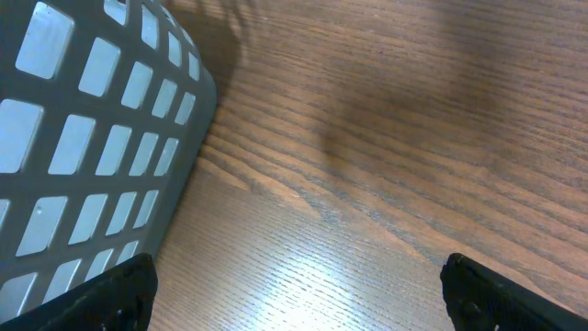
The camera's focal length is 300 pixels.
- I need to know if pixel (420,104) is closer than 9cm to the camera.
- no
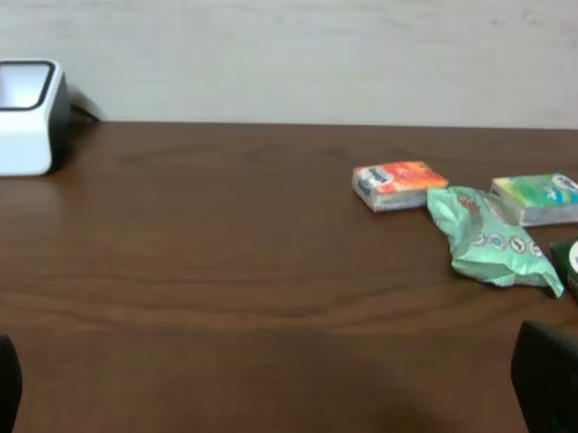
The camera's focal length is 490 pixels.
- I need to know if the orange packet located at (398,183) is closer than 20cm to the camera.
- no
